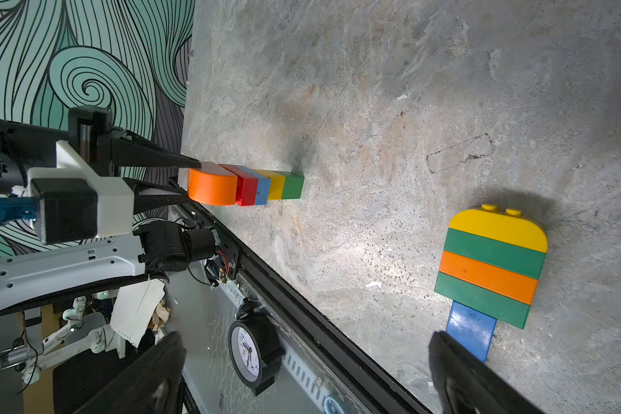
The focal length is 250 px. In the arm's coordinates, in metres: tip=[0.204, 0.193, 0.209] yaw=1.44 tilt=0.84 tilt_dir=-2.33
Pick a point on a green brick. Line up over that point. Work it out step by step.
Green brick: pixel (508, 310)
Where the gripper would land: (441, 260)
Gap right in the picture ≈ 0.054 m
Gap up in the picture ≈ -0.024 m
Picture right, in the arm's axes = (cos(yaw), sin(yaw)) = (cos(1.44), sin(1.44)) = (0.130, 0.991)
Picture up, in the arm's axes = (-sin(yaw), cos(yaw)) = (-0.991, 0.130)
Move = gap right × picture right + gap up × picture up = 0.054 × (0.130, 0.991) + (-0.024) × (-0.991, 0.130) = (0.031, 0.050) m
Goal = tip + move = (0.204, 0.193) + (0.031, 0.050) = (0.235, 0.243) m
Distance to move = √(0.031² + 0.050²) = 0.059 m
Lined up already (within 0.02 m)? 0.059 ≥ 0.02, so no
